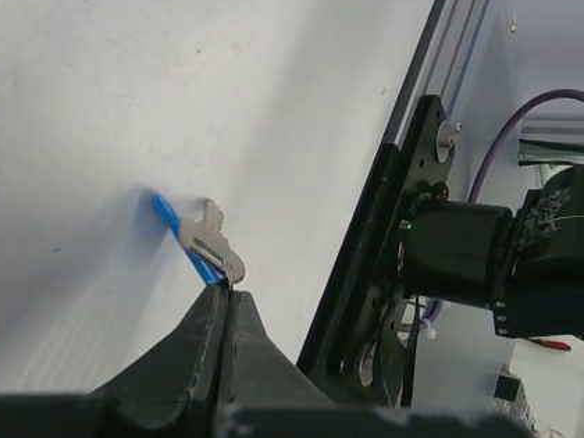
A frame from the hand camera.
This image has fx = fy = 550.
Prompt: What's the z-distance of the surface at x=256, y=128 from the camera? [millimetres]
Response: roughly 223 mm

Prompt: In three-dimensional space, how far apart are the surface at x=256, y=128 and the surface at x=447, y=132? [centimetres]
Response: roughly 21 cm

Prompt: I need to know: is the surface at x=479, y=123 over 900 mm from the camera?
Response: no

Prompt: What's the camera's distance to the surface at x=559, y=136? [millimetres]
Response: roughly 628 mm

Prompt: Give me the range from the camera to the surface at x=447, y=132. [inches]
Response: roughly 15 in

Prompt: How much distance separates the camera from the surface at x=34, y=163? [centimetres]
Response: roughly 14 cm

